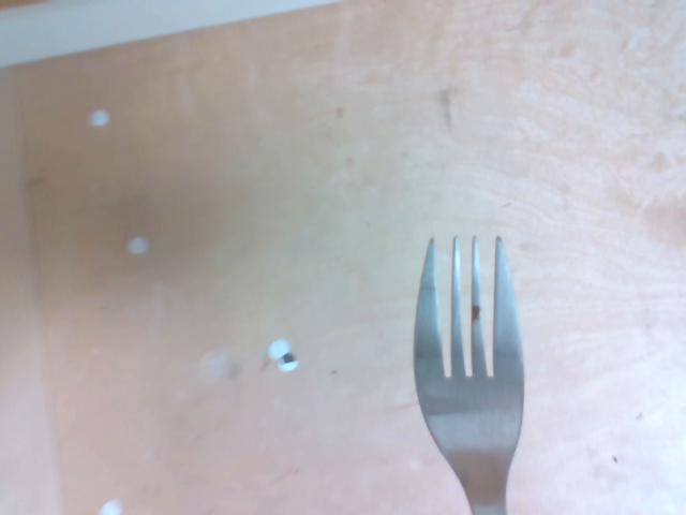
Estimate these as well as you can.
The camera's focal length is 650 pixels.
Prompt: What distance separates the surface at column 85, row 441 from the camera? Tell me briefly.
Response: Estimated at 30.4 centimeters.

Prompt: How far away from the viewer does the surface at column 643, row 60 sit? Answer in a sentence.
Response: It's about 30.7 centimeters away.

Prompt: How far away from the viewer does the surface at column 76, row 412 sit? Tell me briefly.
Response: Looks like 30.5 centimeters.

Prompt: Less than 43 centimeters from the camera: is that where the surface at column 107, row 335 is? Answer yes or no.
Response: yes

